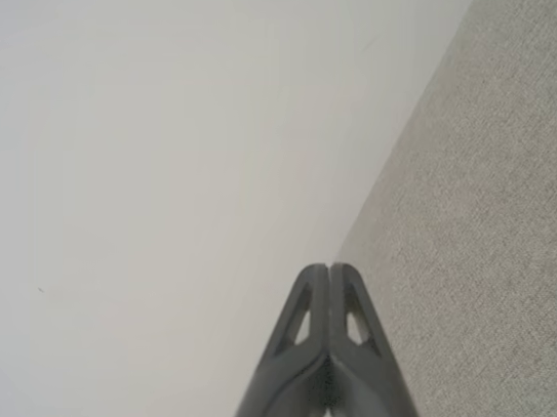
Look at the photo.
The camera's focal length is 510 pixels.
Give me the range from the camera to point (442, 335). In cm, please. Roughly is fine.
around 26 cm
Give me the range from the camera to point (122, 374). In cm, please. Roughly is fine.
around 82 cm
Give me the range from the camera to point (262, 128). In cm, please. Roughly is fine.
around 64 cm
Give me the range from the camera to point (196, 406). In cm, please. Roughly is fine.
around 88 cm
